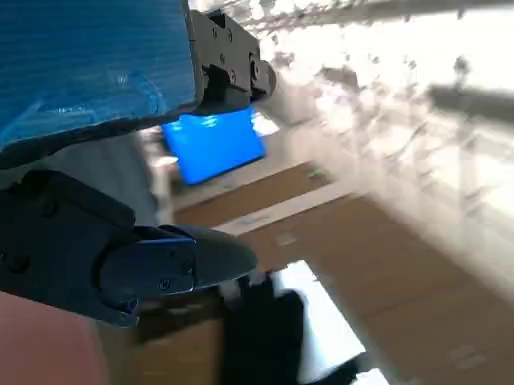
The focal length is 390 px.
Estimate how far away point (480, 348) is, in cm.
228.7
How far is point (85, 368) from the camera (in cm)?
34.6
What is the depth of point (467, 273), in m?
2.763
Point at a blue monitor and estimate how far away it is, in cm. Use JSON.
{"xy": [211, 146], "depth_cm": 150.0}
